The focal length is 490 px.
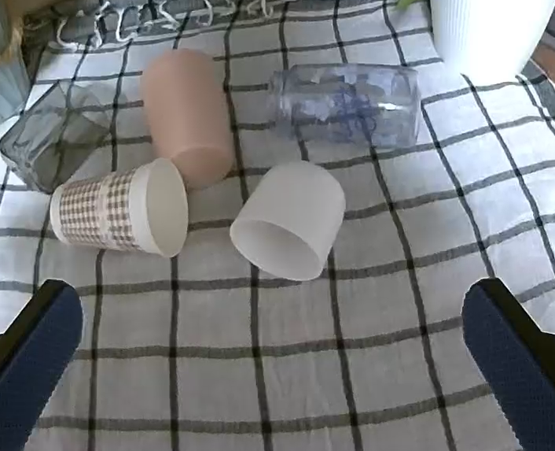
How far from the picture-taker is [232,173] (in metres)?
0.41

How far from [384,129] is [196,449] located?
269mm

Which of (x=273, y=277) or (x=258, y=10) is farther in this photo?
(x=258, y=10)

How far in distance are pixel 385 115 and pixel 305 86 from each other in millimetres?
68

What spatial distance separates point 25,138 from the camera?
0.38 meters

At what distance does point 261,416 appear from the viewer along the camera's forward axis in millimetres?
298

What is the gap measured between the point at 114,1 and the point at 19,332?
0.54 metres

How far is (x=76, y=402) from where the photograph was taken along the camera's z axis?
0.31 meters

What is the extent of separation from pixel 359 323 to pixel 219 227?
0.13 meters

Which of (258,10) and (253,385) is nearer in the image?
(253,385)

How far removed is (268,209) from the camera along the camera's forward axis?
30.9 centimetres

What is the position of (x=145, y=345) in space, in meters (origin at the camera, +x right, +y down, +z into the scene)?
(-0.092, 0.087, 0.330)

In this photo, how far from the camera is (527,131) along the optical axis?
40.1 cm

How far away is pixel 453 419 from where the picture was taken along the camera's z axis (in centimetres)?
28.3

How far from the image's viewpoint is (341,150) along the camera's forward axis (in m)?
0.41

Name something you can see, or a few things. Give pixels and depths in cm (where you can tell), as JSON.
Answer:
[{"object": "dark glass tumbler", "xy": [52, 137]}, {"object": "pink cup", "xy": [185, 118], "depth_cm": 36.8}, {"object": "white potted plant", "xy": [495, 7], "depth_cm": 36.0}, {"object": "checked paper cup", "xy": [119, 208], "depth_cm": 32.3}, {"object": "frosted white cup", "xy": [288, 219], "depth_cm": 30.3}, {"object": "clear printed glass", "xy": [346, 105]}]

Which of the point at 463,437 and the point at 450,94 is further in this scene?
the point at 450,94

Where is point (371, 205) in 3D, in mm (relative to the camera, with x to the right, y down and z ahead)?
(74, -15, 379)
